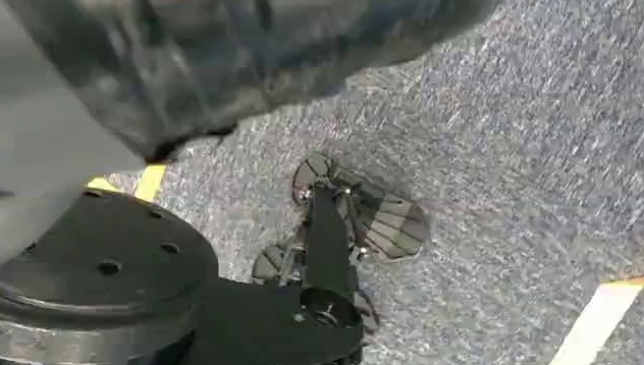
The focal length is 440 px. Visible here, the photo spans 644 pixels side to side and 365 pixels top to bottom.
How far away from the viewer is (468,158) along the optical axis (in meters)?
0.361

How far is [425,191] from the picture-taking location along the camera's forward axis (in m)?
0.386

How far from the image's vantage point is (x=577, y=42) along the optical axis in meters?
0.293

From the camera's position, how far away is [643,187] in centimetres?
30.5

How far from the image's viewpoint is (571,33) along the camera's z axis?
0.960 ft

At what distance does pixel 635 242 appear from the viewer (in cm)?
31.8

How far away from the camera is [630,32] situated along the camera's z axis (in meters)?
0.277
